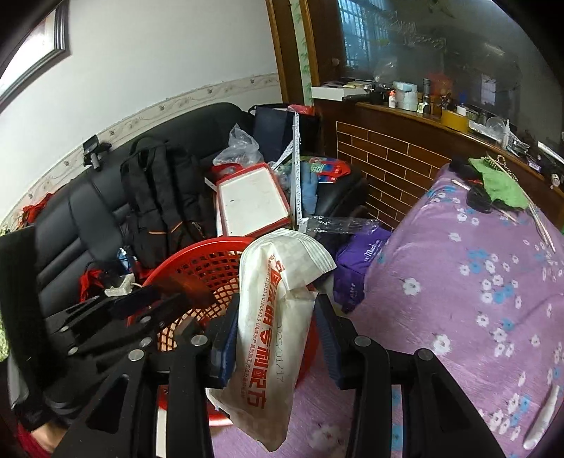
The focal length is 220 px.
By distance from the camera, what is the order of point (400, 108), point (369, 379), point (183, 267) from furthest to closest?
point (400, 108) > point (183, 267) > point (369, 379)

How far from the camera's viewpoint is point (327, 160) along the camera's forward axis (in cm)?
92.1

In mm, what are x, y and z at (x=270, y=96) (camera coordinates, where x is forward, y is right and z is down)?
(1215, -48, -992)

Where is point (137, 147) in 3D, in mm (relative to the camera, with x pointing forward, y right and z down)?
(574, -480, -328)

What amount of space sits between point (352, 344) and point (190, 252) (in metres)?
0.229

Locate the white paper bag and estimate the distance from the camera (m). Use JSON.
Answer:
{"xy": [279, 317], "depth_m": 0.106}

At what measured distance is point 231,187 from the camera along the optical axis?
778 millimetres

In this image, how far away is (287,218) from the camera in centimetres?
62.5

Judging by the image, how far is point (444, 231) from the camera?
0.263 metres

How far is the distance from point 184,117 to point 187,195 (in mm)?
555

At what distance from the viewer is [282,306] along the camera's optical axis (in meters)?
0.108

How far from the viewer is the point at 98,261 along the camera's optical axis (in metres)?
0.707

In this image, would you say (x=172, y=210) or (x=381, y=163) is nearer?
(x=172, y=210)

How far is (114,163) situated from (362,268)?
115.8 centimetres

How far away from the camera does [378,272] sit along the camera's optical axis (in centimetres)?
26.1

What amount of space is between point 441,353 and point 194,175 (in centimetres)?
74.4

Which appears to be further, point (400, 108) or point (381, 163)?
point (381, 163)

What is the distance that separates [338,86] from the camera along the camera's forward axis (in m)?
0.740
